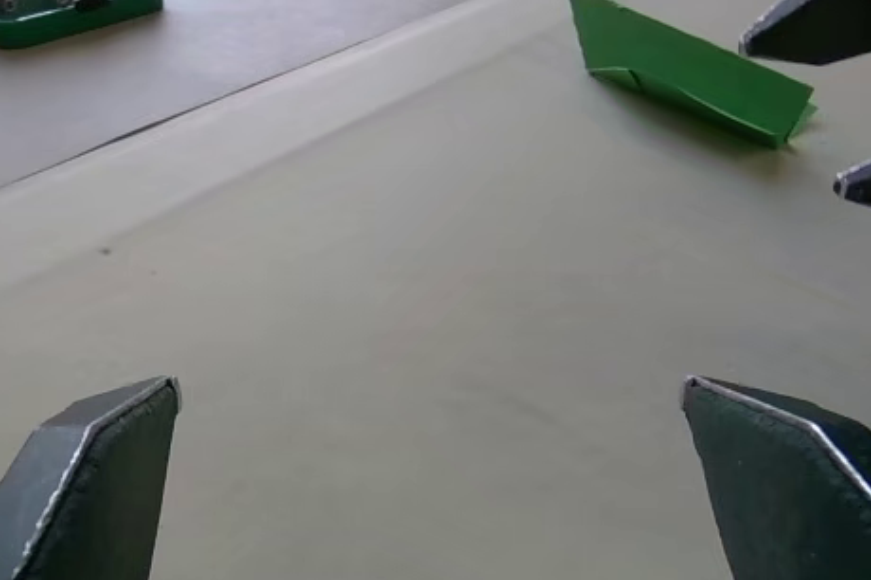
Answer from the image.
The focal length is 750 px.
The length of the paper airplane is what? Approx. 0.123 m
